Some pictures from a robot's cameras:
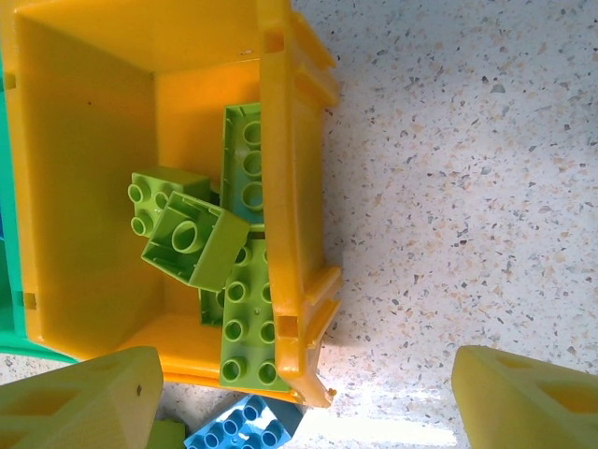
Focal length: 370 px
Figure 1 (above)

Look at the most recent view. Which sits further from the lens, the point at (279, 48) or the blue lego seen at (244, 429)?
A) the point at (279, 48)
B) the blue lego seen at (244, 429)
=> B) the blue lego seen at (244, 429)
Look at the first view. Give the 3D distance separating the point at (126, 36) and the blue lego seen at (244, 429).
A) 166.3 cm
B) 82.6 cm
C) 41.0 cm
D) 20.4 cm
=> D) 20.4 cm
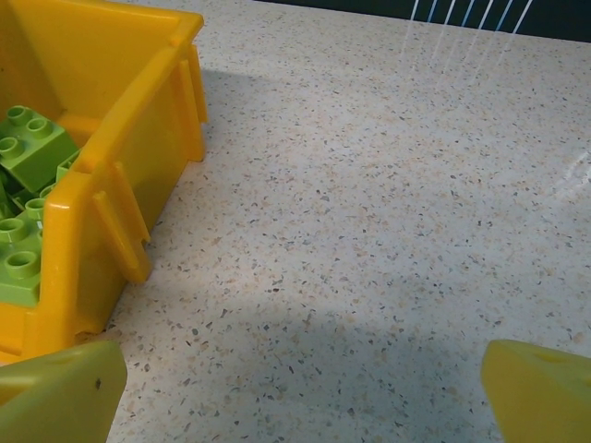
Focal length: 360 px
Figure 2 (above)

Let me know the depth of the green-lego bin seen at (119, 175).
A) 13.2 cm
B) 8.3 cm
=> A) 13.2 cm
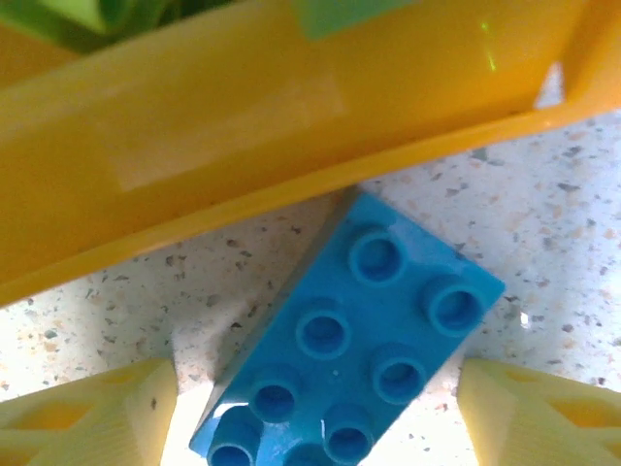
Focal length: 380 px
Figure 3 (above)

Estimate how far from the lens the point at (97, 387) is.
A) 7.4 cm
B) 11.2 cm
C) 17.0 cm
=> A) 7.4 cm
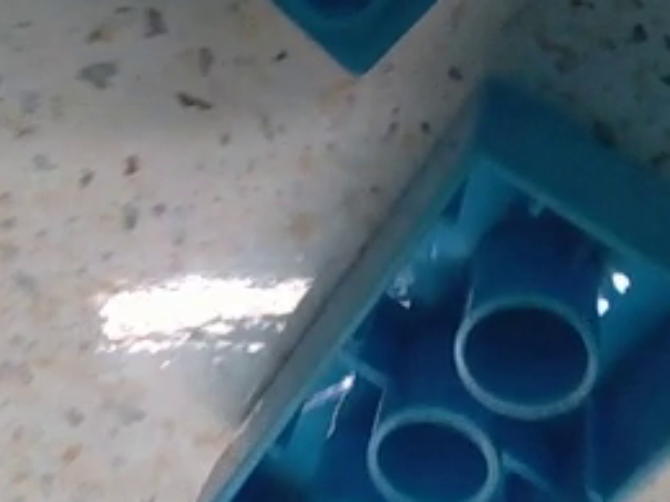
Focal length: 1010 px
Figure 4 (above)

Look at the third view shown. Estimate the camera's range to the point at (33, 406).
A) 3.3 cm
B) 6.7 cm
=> B) 6.7 cm
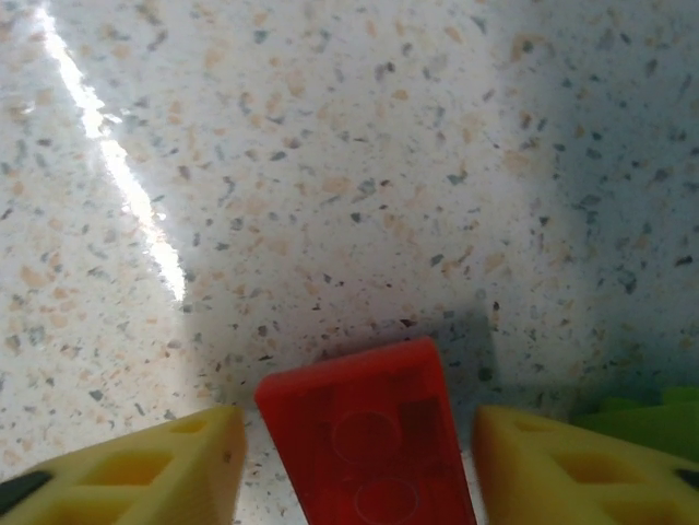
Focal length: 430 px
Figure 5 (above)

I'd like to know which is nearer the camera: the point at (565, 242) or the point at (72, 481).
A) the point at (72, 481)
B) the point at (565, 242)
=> A) the point at (72, 481)
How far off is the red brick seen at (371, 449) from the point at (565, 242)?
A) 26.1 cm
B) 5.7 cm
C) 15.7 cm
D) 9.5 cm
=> B) 5.7 cm
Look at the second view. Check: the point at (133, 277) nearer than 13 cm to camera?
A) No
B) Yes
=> A) No
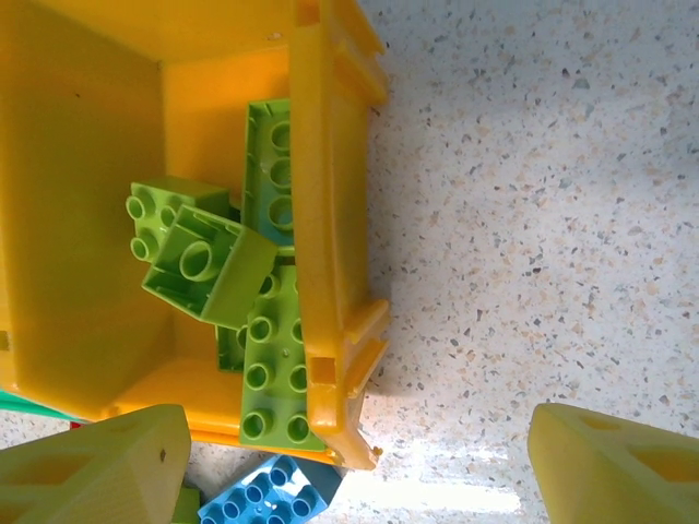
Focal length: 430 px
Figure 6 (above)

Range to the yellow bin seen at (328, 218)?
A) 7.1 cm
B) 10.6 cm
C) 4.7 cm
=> B) 10.6 cm
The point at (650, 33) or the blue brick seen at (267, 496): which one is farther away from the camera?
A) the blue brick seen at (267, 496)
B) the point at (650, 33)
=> A) the blue brick seen at (267, 496)
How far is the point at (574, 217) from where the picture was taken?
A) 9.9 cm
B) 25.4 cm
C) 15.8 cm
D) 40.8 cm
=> C) 15.8 cm
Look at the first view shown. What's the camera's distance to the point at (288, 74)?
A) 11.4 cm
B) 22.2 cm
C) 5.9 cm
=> A) 11.4 cm
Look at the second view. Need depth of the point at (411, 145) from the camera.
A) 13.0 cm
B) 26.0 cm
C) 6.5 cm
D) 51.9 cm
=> B) 26.0 cm
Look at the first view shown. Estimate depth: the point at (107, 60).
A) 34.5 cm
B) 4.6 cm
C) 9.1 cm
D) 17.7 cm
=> D) 17.7 cm
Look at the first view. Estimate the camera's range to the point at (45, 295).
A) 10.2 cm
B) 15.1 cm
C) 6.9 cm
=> B) 15.1 cm
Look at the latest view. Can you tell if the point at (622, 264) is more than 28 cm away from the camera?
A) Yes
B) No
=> B) No
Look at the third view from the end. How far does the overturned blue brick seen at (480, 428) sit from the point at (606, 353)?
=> 1.7 cm
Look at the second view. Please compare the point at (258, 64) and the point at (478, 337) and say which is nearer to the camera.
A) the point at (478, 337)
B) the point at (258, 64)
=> A) the point at (478, 337)
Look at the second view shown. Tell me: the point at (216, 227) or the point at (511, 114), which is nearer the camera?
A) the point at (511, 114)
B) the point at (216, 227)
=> B) the point at (216, 227)
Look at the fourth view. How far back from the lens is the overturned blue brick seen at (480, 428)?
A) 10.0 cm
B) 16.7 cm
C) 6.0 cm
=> A) 10.0 cm
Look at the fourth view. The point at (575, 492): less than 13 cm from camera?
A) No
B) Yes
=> B) Yes
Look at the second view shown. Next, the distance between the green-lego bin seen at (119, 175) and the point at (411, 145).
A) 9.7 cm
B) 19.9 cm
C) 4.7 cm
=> B) 19.9 cm
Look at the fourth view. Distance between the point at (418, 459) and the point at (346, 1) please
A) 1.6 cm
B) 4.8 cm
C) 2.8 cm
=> B) 4.8 cm
